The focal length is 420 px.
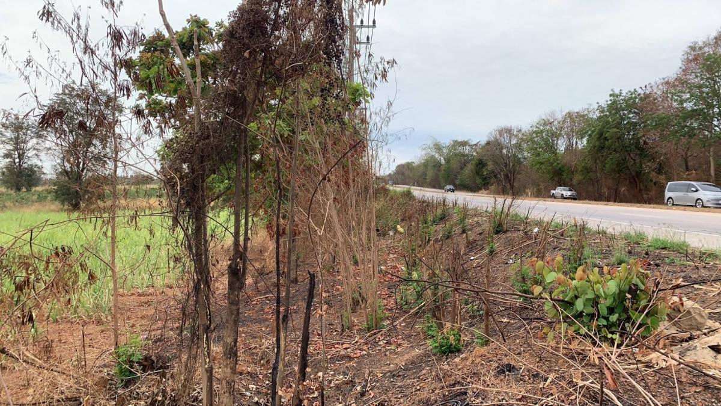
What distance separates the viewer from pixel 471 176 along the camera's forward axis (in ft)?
160

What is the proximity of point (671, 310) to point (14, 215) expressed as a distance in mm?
19615

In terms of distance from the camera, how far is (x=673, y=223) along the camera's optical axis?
9.76 metres

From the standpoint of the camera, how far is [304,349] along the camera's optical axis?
2.55m

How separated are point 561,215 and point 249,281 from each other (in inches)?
351

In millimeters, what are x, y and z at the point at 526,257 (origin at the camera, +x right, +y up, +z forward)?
(2235, -738, 5652)

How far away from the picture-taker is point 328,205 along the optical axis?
3.89 meters

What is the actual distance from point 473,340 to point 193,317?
237cm

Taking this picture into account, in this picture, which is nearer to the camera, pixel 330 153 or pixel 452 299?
pixel 452 299

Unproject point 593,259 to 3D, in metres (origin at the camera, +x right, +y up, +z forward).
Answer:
(2.60, -0.63, 4.68)

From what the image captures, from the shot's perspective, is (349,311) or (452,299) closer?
(452,299)

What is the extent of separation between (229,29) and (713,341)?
10.8 ft

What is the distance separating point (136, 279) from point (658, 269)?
7074 millimetres

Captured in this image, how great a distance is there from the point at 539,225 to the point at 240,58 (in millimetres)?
6041

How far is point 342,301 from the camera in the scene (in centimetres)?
583

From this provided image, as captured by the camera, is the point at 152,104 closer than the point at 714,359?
No

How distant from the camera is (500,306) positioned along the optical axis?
389cm

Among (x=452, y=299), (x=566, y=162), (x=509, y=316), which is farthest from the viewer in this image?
(x=566, y=162)

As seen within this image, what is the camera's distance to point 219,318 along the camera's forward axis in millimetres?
5074

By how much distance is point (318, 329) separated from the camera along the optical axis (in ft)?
15.9

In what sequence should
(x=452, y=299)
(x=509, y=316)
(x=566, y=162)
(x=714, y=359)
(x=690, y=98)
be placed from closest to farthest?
(x=714, y=359), (x=452, y=299), (x=509, y=316), (x=690, y=98), (x=566, y=162)

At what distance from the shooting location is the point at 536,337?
3.16 metres

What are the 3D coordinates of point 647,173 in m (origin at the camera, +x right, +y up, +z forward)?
(17.90, 1.84, 26.12)
